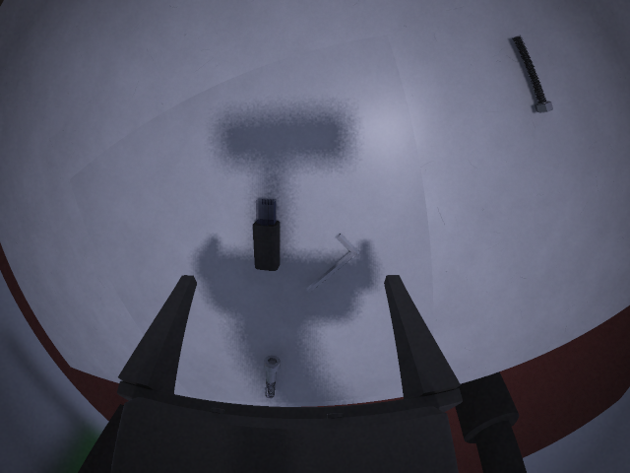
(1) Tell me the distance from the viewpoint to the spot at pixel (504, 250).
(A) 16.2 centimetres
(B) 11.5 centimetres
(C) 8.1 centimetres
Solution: (A) 16.2 centimetres
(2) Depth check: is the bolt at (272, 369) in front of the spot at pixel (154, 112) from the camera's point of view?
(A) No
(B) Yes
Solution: (A) No
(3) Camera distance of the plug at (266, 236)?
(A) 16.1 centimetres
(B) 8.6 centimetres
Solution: (A) 16.1 centimetres
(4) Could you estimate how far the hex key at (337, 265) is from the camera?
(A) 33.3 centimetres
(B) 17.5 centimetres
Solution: (B) 17.5 centimetres
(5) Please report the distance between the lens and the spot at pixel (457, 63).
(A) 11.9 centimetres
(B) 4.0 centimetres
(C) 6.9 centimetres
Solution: (A) 11.9 centimetres
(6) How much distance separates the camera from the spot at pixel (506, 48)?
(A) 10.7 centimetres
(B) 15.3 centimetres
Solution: (A) 10.7 centimetres
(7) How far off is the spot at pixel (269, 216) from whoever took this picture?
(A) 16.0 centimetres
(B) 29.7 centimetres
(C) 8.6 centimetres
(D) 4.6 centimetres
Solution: (A) 16.0 centimetres
